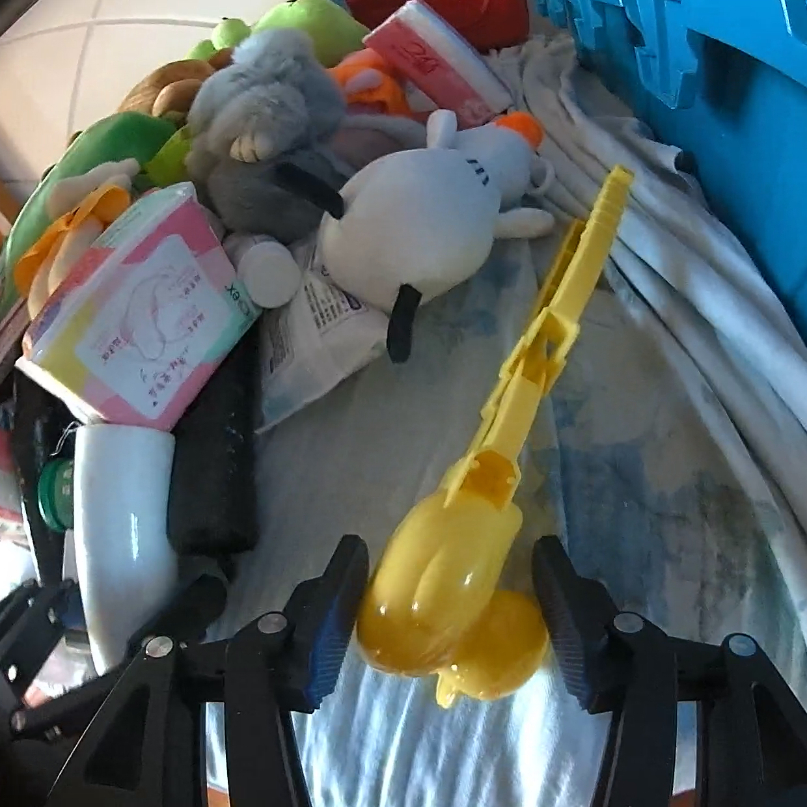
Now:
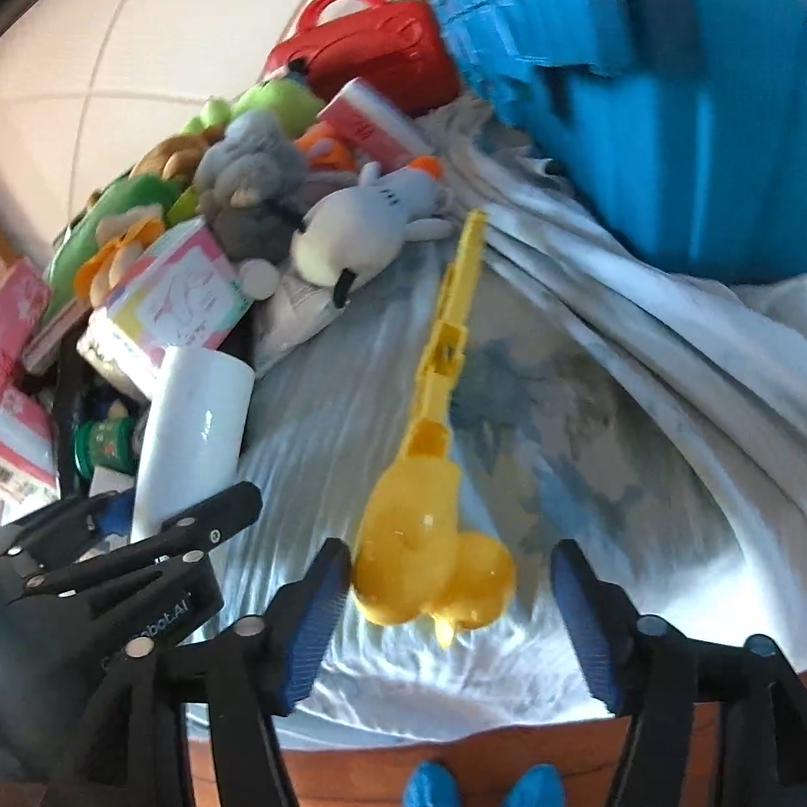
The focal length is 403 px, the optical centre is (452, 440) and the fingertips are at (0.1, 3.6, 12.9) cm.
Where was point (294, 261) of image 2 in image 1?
[324, 255]
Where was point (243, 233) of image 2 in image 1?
[248, 198]
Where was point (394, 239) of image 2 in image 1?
[480, 239]
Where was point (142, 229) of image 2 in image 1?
[99, 201]
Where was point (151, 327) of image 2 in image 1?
[98, 368]
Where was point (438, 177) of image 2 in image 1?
[536, 144]
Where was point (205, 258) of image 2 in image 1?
[189, 251]
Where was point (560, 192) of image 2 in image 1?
[696, 202]
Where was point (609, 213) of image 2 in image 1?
[783, 272]
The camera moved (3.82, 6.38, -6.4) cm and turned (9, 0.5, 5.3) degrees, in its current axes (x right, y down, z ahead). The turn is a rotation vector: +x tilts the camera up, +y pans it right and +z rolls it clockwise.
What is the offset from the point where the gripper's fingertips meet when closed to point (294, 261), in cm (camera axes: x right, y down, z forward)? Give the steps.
In image 1: (324, 255)
Lens distortion: too large to triangulate
Depth by eye: about 20.3 cm
Right of the camera: about -9.1 cm
Down from the camera: about -10.3 cm
From the fingertips = (right, down, depth) - fingertips = (-9.1, -10.3, 20.3) - (0.1, 3.6, 12.9) = (-9.2, -13.9, 7.4) cm
Would closing now pinch that exact spot? no
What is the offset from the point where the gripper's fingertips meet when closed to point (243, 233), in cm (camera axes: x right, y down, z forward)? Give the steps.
In image 1: (248, 198)
Lens distortion: too large to triangulate
Depth by eye: about 22.7 cm
Right of the camera: about -14.6 cm
Down from the camera: about -14.4 cm
From the fingertips = (right, down, depth) - fingertips = (-14.6, -14.4, 22.7) - (0.1, 3.6, 12.9) = (-14.7, -18.0, 9.8) cm
Would closing now pinch that exact spot? no
